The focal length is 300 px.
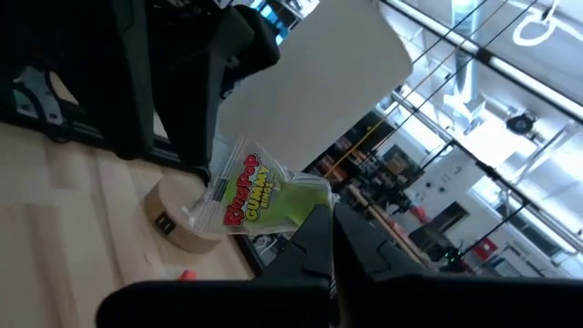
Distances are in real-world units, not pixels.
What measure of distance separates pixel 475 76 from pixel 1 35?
4.385 meters

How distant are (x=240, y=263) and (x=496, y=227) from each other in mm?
3955

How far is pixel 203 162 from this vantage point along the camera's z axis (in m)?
0.123

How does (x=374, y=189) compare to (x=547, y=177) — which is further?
(x=547, y=177)

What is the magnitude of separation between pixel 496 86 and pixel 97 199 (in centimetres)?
435.5

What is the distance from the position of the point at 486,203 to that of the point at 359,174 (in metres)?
1.764

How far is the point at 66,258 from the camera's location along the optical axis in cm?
30.0

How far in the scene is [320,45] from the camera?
1.205 feet

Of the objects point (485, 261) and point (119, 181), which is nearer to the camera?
point (119, 181)

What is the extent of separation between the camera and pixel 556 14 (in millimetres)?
2481

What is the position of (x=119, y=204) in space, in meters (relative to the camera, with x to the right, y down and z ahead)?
(-0.244, 0.055, 0.410)

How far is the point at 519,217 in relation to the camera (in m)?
3.504

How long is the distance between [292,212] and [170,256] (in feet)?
1.201

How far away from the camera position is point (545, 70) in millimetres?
2645

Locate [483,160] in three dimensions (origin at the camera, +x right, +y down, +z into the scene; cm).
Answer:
(241.1, -5.4, 374.7)

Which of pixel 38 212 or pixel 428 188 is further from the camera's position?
pixel 428 188

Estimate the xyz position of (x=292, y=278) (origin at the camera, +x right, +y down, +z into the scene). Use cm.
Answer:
(0.0, 2.2, 5.8)

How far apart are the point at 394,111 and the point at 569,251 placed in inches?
100.40

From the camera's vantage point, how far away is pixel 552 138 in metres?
3.518

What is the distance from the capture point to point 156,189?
0.448 metres

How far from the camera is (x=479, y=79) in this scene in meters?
3.713

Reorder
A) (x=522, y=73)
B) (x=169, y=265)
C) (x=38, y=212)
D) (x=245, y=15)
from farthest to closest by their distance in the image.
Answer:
(x=522, y=73) → (x=169, y=265) → (x=38, y=212) → (x=245, y=15)

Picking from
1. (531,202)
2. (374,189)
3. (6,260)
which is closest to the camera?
(6,260)
